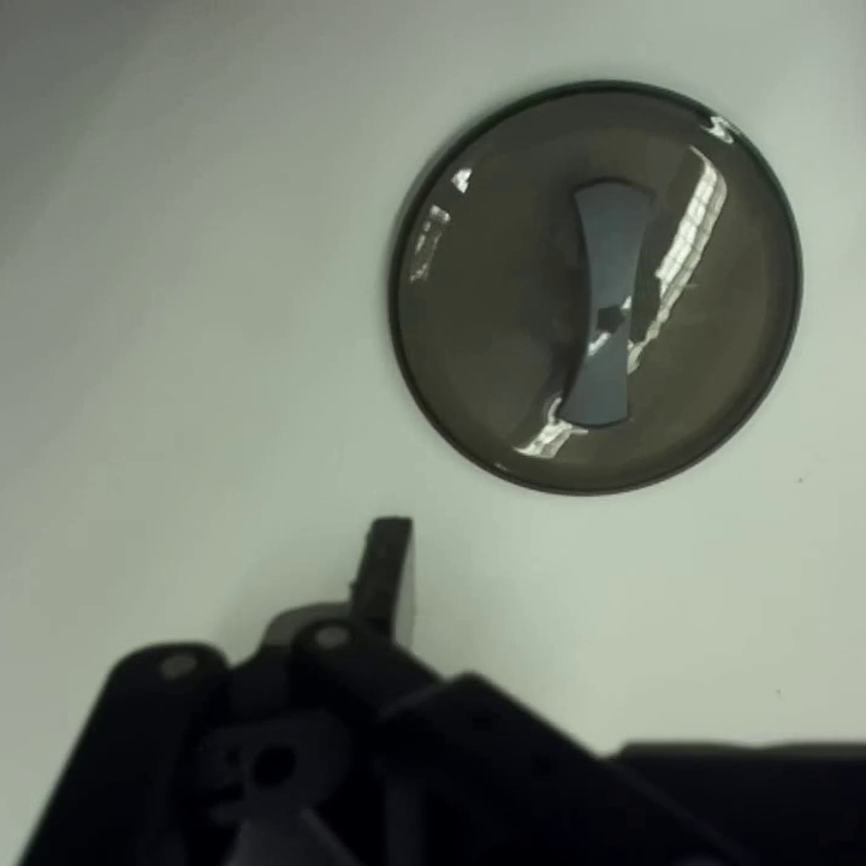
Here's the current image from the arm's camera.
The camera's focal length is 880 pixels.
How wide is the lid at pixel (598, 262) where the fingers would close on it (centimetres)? 11.3 cm.
